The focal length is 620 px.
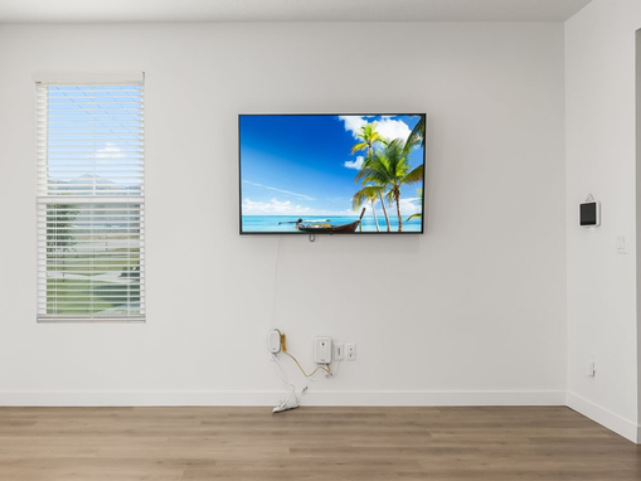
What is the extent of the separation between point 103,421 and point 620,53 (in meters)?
4.10

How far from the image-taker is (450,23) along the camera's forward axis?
4662 millimetres

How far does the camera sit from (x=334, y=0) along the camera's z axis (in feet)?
13.7

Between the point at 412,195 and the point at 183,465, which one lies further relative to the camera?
the point at 412,195

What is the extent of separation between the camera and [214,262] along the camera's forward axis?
15.0 feet

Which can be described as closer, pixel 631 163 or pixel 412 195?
pixel 631 163

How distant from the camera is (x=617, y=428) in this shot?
4.03 m

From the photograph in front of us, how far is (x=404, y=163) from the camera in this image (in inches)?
178

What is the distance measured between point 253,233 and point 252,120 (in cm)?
82

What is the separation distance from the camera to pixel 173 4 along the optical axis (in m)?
4.16

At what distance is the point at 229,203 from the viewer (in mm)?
4585

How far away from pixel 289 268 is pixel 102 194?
1487mm

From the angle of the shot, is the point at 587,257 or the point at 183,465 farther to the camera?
the point at 587,257

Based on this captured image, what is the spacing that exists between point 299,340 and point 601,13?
3041 mm

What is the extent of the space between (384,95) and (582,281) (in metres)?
1.94

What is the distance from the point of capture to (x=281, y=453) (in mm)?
3552

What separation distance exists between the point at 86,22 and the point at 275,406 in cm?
314

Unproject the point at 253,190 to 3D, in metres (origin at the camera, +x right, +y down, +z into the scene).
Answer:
(-0.49, -0.36, 4.51)

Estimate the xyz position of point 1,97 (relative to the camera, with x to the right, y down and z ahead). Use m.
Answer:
(-2.35, -1.06, 4.48)

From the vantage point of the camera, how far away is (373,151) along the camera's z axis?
4513 millimetres

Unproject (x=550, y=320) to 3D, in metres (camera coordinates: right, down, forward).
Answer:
(1.70, 0.59, 4.71)
